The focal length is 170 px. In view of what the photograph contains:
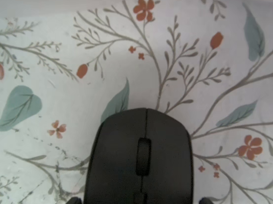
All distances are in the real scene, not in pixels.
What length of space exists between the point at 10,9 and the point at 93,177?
0.341ft

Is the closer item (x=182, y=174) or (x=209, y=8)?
(x=182, y=174)

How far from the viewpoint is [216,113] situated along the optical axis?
0.354 feet

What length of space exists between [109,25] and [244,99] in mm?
98

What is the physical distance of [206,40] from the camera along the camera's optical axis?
0.352 ft

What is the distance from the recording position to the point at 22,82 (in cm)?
10.6

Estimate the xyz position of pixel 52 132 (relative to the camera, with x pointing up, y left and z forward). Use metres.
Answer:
(-0.018, 0.053, 0.106)

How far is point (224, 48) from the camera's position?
0.352ft

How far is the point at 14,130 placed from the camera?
0.347ft

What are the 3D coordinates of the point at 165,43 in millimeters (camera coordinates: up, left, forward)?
(34, -18, 107)

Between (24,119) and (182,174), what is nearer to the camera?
(182,174)

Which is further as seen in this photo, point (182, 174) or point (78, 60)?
point (78, 60)

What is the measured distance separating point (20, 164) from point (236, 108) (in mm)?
145

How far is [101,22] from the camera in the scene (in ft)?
0.35

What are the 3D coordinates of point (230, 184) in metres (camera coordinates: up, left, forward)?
(-0.053, -0.064, 0.108)

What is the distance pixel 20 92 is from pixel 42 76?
17 mm

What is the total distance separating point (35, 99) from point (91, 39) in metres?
0.05

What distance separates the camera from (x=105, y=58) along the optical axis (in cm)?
10.7

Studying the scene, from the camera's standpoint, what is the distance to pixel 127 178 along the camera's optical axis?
0.270ft

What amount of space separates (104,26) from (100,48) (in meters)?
0.01

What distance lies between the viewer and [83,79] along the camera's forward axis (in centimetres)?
10.7
